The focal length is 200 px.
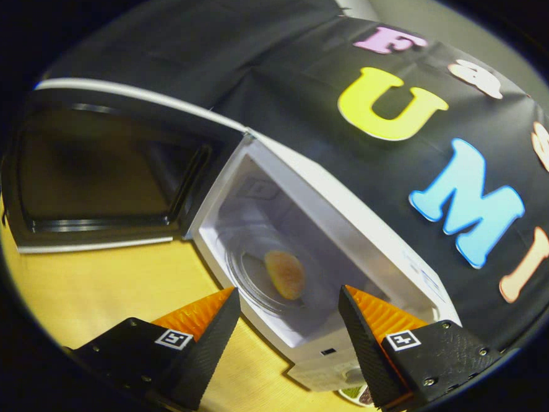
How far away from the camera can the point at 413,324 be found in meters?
0.070

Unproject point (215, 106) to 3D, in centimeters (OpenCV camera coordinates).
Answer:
(-25.3, -46.6, 70.2)

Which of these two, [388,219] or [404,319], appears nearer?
[404,319]

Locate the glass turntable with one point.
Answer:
(252,280)

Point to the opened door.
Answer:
[98,173]

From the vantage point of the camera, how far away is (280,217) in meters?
0.498

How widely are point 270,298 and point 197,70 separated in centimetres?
97.0

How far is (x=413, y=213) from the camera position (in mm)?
464

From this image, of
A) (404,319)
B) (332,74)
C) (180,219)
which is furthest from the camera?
(332,74)

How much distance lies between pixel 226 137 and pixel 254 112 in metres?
0.516

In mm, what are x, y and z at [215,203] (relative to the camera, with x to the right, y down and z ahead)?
(-97, -5, 313)

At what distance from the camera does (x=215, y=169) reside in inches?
10.90

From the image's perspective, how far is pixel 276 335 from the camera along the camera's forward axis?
0.761 feet

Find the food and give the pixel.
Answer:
[285, 274]

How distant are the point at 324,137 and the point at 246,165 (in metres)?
0.396

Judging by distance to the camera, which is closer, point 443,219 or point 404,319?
point 404,319

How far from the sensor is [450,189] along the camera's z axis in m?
0.400

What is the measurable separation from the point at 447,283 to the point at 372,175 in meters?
0.462

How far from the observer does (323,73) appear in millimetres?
568

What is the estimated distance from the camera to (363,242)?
168 millimetres
